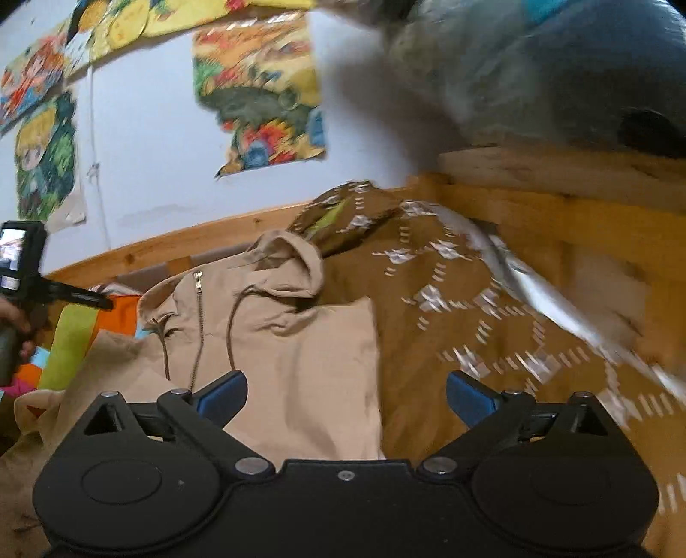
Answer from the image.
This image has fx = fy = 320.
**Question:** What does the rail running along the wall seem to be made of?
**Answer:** It seems to be made of wood.

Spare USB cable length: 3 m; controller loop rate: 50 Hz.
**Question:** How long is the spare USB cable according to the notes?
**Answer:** The spare USB cable is 3 m long.

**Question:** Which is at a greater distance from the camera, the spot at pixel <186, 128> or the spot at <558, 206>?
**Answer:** It's the spot at pixel <186, 128>.

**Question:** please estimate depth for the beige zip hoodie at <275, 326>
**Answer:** Close to 0.401m.

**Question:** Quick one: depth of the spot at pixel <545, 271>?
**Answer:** 0.356m from the camera.

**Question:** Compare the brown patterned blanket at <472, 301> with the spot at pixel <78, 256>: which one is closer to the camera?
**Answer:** The brown patterned blanket at <472, 301>, I think.

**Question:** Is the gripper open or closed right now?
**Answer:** Open

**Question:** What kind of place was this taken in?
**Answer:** It looks like a bedroom, with a bed against a wall that has drawings stuck on it.

